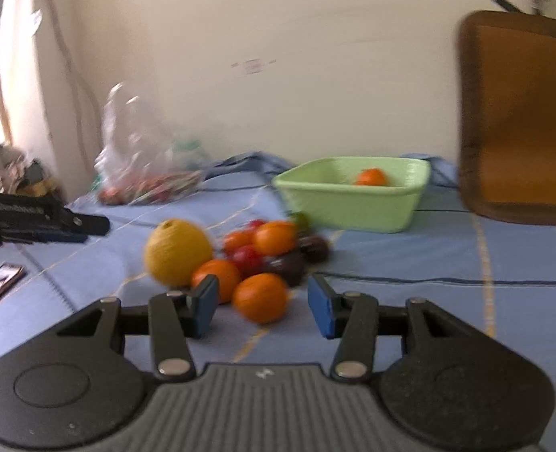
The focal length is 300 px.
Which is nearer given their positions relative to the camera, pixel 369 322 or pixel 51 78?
pixel 369 322

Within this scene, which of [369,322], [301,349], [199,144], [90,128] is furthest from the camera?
[90,128]

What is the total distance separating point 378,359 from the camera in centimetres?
16.2

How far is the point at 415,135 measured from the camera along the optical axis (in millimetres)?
429

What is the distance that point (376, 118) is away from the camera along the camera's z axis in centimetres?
44.5

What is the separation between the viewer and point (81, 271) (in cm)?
31.0

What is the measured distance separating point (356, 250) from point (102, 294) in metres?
0.26

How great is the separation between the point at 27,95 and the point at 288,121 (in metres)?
0.80

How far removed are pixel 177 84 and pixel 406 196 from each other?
0.52 meters

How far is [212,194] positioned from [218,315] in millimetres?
318

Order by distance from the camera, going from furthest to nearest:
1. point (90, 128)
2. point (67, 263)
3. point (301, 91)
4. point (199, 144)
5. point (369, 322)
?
point (90, 128) > point (199, 144) > point (301, 91) > point (67, 263) > point (369, 322)

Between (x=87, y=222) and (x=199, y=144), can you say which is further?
(x=199, y=144)

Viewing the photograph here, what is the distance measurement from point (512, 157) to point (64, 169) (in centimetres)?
102.5

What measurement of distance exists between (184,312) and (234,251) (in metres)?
0.19

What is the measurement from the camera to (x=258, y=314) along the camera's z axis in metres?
0.20

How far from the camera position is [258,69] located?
48.4 cm

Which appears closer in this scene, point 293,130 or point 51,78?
point 293,130

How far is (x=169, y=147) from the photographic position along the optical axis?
0.53 meters

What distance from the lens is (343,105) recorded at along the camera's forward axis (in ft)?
1.50

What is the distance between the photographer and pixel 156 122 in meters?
0.49

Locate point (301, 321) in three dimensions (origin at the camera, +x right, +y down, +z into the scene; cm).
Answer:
(1.8, 7.0, 21.1)

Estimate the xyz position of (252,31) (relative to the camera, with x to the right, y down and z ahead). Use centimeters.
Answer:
(-4.2, -34.5, 45.1)

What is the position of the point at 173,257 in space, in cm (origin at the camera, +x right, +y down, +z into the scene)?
(-8.9, 2.8, 24.5)
